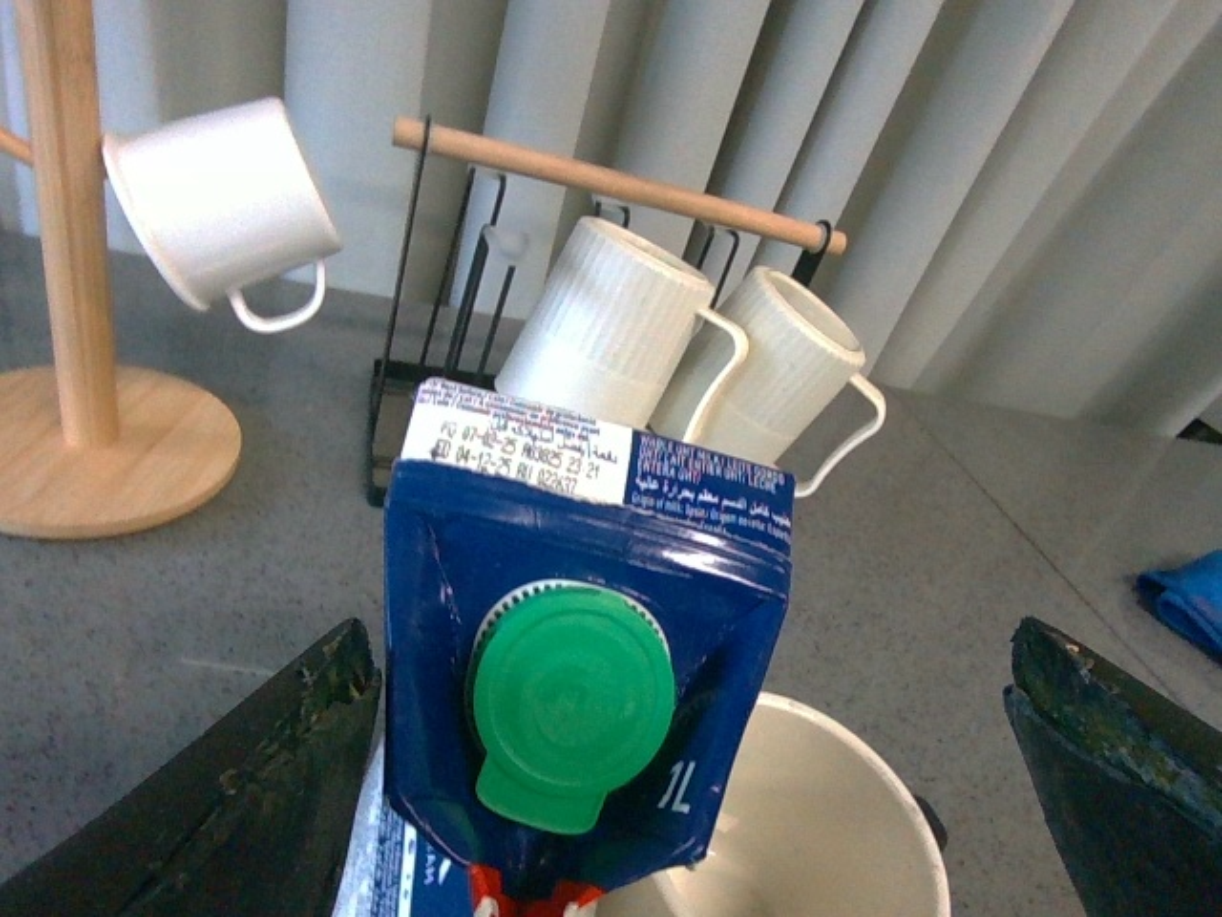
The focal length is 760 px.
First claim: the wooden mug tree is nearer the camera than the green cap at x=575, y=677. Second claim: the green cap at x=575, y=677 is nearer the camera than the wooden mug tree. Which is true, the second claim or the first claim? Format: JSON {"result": "the second claim"}
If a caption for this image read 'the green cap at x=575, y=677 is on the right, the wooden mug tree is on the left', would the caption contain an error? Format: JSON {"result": "no"}
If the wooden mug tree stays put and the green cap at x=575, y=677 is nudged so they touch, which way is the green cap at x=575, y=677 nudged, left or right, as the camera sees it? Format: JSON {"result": "left"}
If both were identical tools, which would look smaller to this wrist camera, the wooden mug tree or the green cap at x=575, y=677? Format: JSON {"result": "the wooden mug tree"}
